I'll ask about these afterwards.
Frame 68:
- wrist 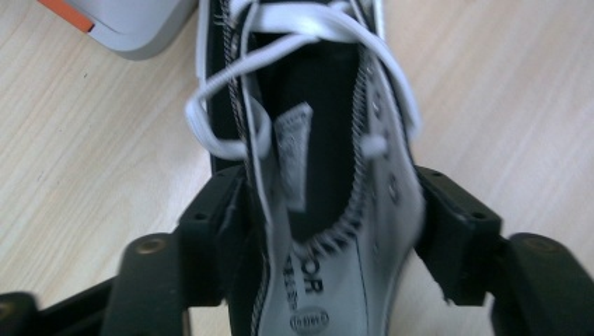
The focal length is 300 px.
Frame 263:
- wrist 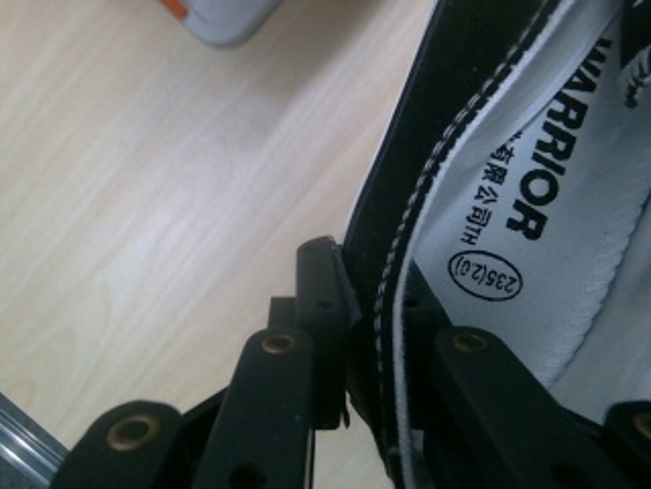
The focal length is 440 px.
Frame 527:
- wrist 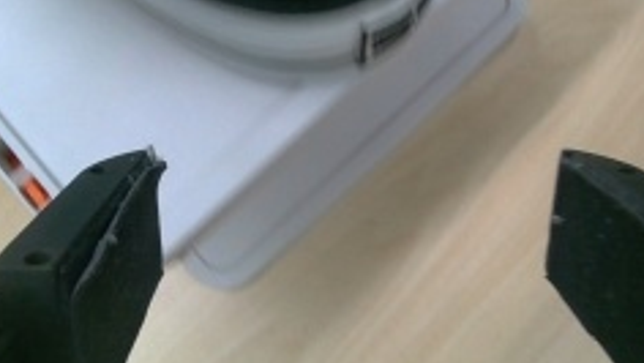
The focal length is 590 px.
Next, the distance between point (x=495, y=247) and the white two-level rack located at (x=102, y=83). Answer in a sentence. It's about 228 mm.
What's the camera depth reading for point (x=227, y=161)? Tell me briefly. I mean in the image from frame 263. Maybe 276 mm.
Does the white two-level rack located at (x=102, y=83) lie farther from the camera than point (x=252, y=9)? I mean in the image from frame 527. yes
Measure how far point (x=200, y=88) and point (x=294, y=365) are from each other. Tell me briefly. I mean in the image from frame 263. ~245 mm
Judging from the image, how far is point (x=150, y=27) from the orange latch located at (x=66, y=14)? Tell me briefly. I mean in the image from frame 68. Around 40 mm, point to point.
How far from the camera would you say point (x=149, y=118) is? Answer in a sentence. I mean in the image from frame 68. Point (x=149, y=118) sits about 169 mm away.
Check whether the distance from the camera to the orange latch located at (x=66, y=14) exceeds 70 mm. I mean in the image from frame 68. yes
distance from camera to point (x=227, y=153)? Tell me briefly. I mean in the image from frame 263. 275 mm from the camera.
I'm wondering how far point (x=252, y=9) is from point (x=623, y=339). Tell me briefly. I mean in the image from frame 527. Somewhere around 90 mm.
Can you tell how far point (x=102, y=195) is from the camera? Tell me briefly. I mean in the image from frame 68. 169 mm, roughly.
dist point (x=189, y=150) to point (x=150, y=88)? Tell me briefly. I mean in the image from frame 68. Looks like 42 mm.
